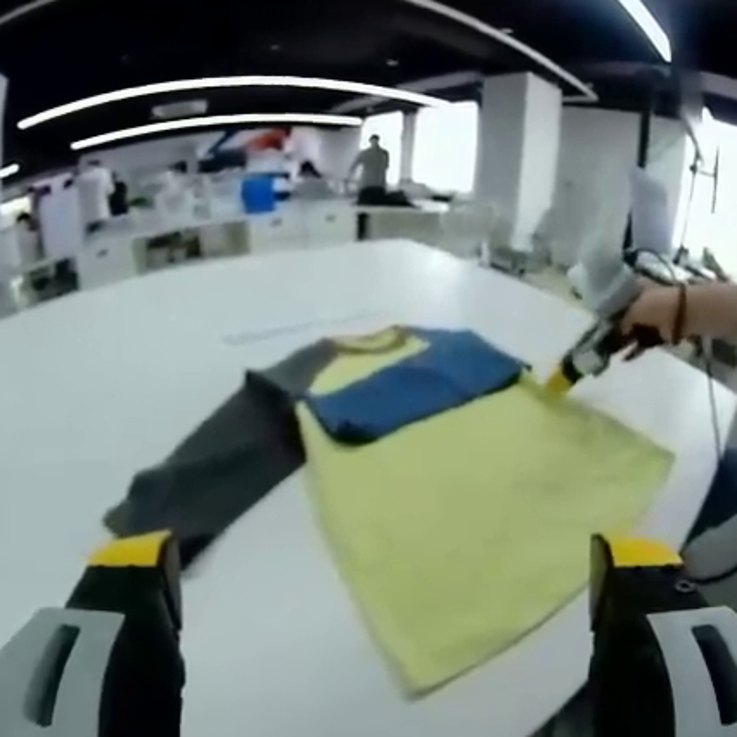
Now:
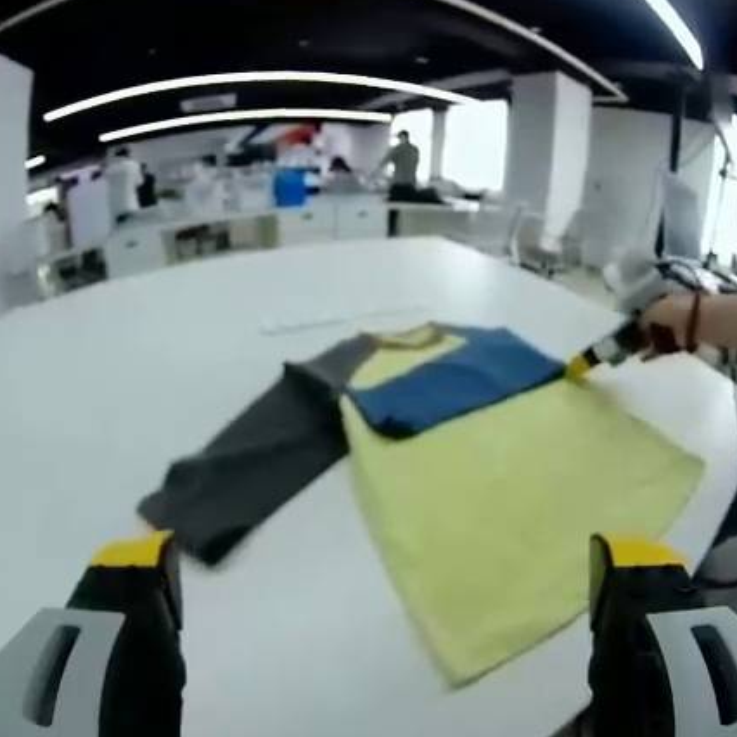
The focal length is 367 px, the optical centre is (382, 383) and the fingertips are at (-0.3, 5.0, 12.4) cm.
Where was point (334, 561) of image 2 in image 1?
[293, 569]
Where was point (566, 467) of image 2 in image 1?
[531, 468]
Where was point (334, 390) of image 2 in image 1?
[292, 397]
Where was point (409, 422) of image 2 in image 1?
[367, 428]
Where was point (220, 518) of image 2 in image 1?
[184, 527]
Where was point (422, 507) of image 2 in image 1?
[381, 513]
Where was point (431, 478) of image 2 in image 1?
[390, 483]
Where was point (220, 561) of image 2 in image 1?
[185, 569]
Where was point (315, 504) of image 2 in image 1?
[275, 511]
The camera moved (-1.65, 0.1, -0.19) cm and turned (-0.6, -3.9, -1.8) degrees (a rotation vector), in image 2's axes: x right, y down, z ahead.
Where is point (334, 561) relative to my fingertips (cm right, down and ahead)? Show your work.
In image 1: (293, 569)
Lens distortion: too large to triangulate
Depth by eye ~ 23.4 cm
Right of the camera ~ -3.3 cm
Down from the camera ~ 12.4 cm
Offset = (right, down, depth) - fingertips = (-3.3, 12.4, 23.4) - (-0.3, 5.0, 12.4) = (-3.0, 7.4, 11.0) cm
Would the fingertips close on that exact spot? no
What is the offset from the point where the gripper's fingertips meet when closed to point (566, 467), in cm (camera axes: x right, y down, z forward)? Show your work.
In image 1: (531, 468)
Lens distortion: too large to triangulate
Depth by eye ~ 31.5 cm
Right of the camera ~ 17.7 cm
Down from the camera ~ 8.1 cm
Offset = (right, down, depth) - fingertips = (17.7, 8.1, 31.5) - (-0.3, 5.0, 12.4) = (18.0, 3.1, 19.1) cm
Would the fingertips close on that exact spot? no
